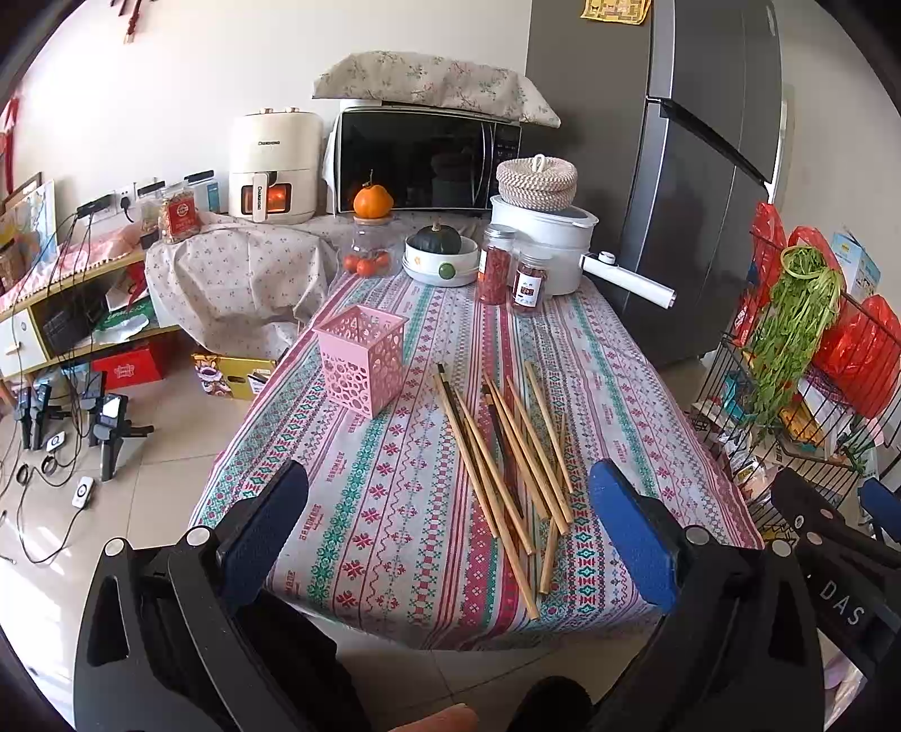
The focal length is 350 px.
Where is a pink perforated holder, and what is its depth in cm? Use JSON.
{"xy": [364, 359], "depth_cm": 34.4}
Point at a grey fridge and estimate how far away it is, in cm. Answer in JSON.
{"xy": [699, 169], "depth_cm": 60.6}
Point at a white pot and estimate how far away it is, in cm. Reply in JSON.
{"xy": [554, 248], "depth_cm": 63.2}
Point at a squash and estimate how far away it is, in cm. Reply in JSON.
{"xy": [437, 239], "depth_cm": 67.5}
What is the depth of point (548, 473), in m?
0.331
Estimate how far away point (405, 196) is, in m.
0.760
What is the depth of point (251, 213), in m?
0.686
